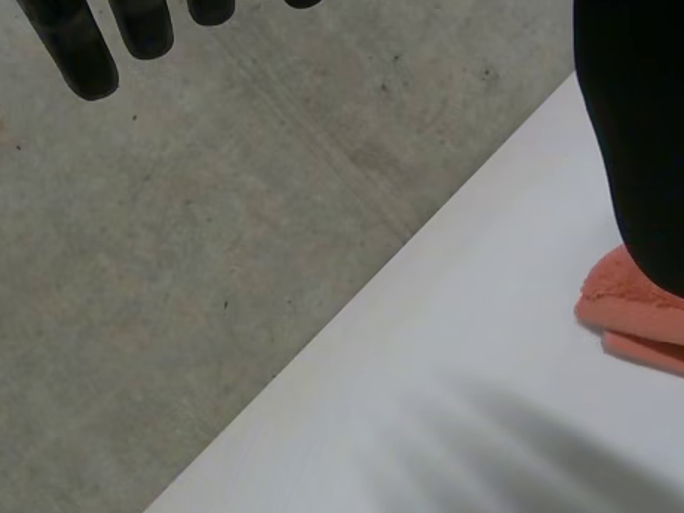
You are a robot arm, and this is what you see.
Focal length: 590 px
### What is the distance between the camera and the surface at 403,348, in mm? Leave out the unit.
474

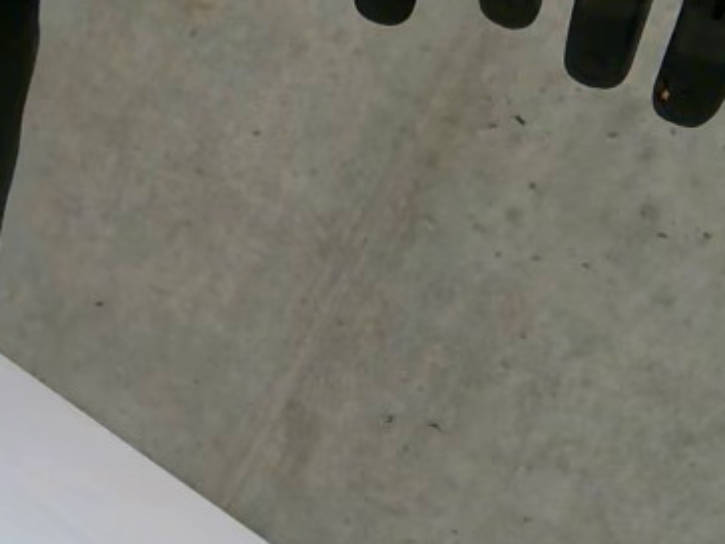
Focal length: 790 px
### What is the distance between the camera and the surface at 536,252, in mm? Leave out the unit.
643

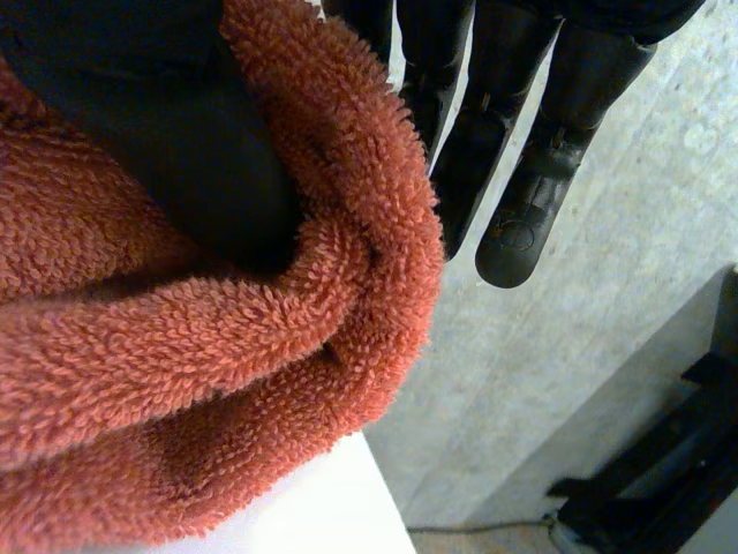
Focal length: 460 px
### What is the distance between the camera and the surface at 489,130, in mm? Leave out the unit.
135

